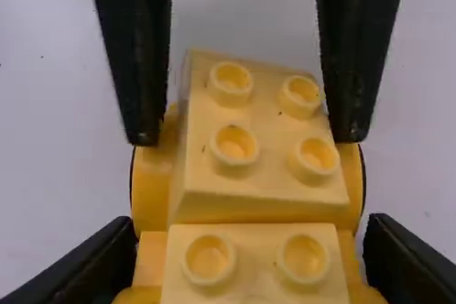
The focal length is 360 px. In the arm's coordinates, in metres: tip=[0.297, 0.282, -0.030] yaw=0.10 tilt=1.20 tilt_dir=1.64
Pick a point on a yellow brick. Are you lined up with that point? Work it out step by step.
Yellow brick: at (254, 273)
Spot straight below the gripper: (252, 235)
Gap right in the picture ≈ -0.002 m
Gap up in the picture ≈ -0.018 m
Picture right, in the arm's axes = (cos(yaw), sin(yaw)) = (cos(0.10), sin(0.10)) = (0.995, 0.100)
Picture up, in the arm's axes = (-sin(yaw), cos(yaw)) = (-0.100, 0.995)
Move = gap right × picture right + gap up × picture up = -0.002 × (0.995, 0.100) + (-0.018) × (-0.100, 0.995) = (0.000, -0.018) m
Goal = tip + move = (0.297, 0.282) + (0.000, -0.018) = (0.297, 0.264) m
Distance to move = √(0.000² + (-0.018)²) = 0.018 m
Lined up (within 0.02 m)? 0.018 < 0.02, so yes
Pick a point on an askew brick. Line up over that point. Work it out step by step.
Askew brick: at (258, 141)
Spot straight below the gripper: (252, 235)
Gap right in the picture ≈ -0.001 m
Gap up in the picture ≈ 0.003 m
Picture right, in the arm's axes = (cos(yaw), sin(yaw)) = (cos(0.10), sin(0.10)) = (0.995, 0.100)
Picture up, in the arm's axes = (-sin(yaw), cos(yaw)) = (-0.100, 0.995)
Move = gap right × picture right + gap up × picture up = -0.001 × (0.995, 0.100) + 0.003 × (-0.100, 0.995) = (-0.001, 0.003) m
Goal = tip + move = (0.297, 0.282) + (-0.001, 0.003) = (0.296, 0.285) m
Distance to move = √((-0.001)² + 0.003²) = 0.003 m
Lined up already (within 0.02 m)? 0.003 < 0.02, so yes
